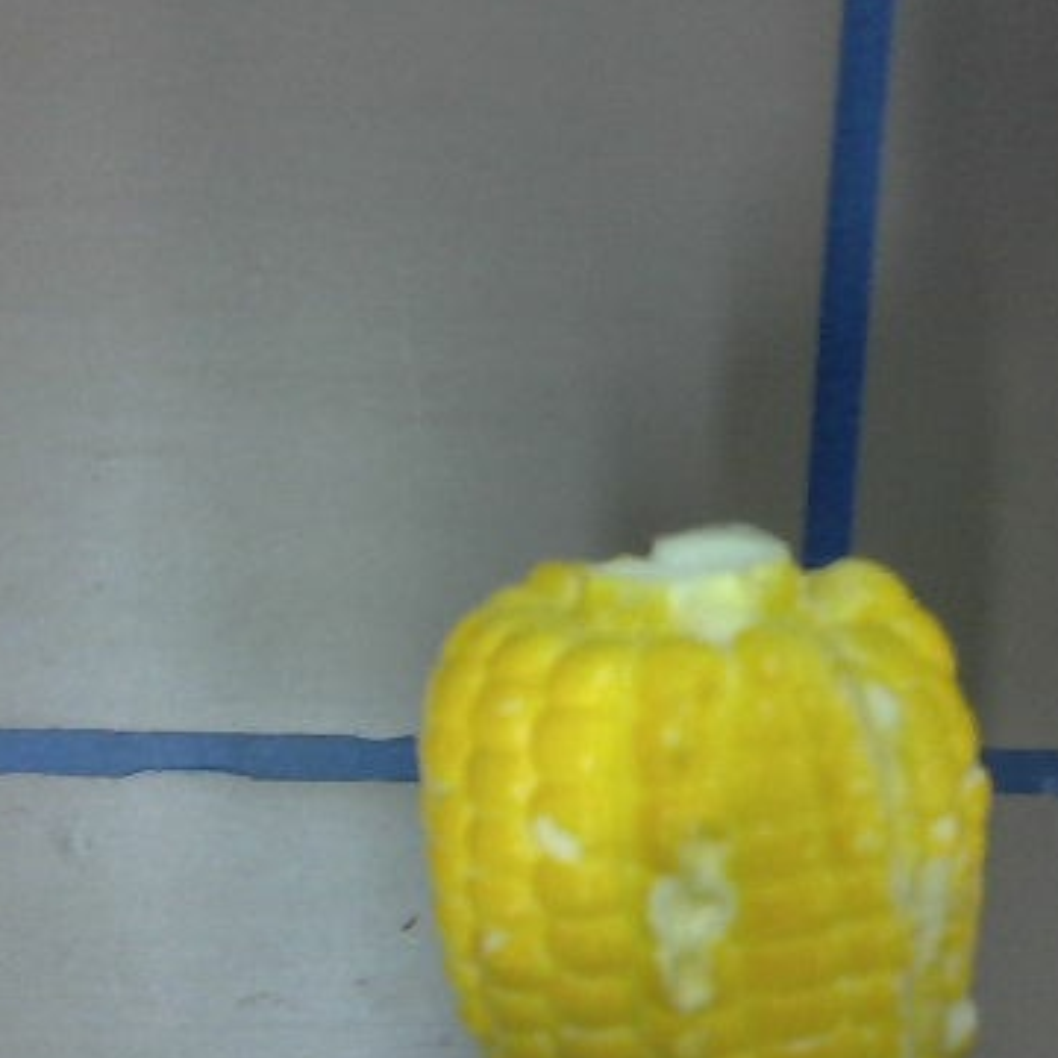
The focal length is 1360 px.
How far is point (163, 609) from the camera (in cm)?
27.8
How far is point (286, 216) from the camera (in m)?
0.263
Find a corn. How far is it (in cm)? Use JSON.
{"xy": [706, 789], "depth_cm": 10.6}
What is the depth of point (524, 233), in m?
0.265
